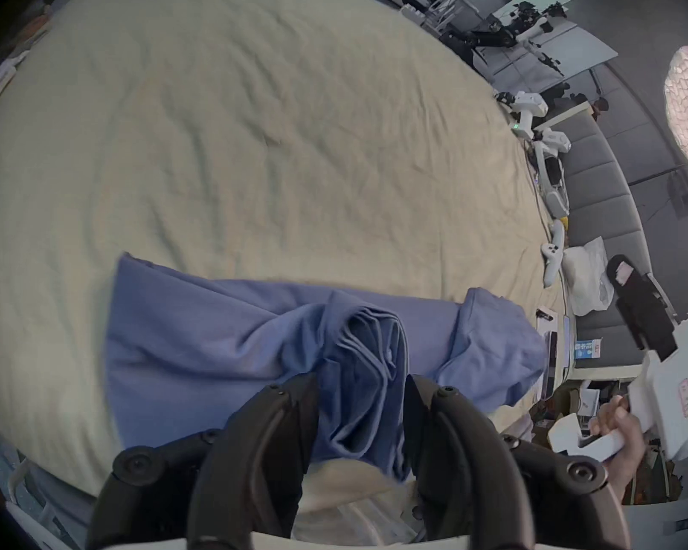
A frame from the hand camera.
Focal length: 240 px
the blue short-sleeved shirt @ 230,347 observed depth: 135 millimetres.
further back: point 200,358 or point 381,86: Point 381,86.
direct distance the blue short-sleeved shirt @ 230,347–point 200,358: 21 millimetres.
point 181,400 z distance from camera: 116 millimetres.
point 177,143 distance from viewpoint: 146 millimetres.
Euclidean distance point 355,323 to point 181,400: 124 millimetres.
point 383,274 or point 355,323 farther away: Point 383,274.
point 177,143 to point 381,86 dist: 285 millimetres.
